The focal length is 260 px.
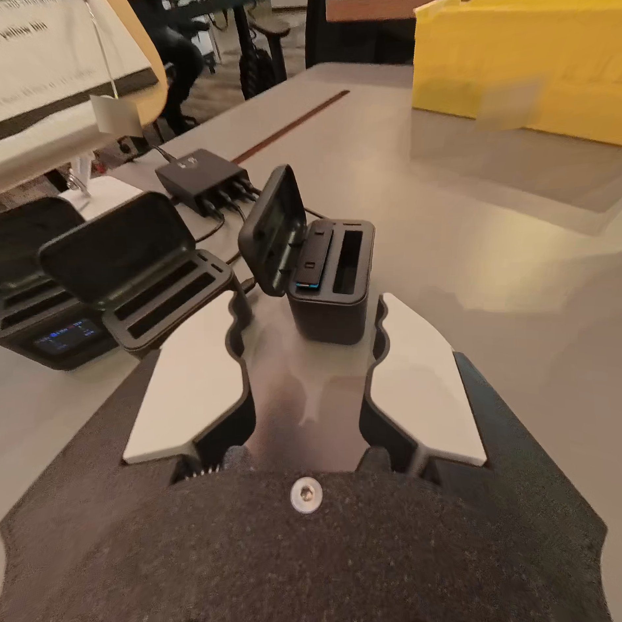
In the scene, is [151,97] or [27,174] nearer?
[27,174]

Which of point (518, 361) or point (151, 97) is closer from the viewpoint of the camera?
point (518, 361)

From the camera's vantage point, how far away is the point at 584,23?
0.812 ft

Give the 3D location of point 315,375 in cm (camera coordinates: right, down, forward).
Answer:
(0.3, 4.3, 17.4)

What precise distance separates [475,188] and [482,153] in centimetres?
7.8

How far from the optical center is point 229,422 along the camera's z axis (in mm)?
67

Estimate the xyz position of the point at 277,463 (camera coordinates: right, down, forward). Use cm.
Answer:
(-1.9, 8.5, 14.6)

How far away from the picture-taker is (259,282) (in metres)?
0.147

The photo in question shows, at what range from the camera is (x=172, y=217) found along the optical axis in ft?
0.572

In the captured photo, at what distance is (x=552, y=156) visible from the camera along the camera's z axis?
0.956 ft

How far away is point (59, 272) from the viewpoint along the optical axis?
0.144 meters

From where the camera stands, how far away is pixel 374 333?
0.187 meters

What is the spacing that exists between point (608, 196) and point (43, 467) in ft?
1.586

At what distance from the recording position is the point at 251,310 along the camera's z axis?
20.0 centimetres

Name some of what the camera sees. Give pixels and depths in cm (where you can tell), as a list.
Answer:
- black power hub [203,178]: 29.5 cm
- yellow bin [521,65]

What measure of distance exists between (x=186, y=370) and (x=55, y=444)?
0.163 m

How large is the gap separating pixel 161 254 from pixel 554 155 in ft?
1.339

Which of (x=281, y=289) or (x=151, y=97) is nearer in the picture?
(x=281, y=289)
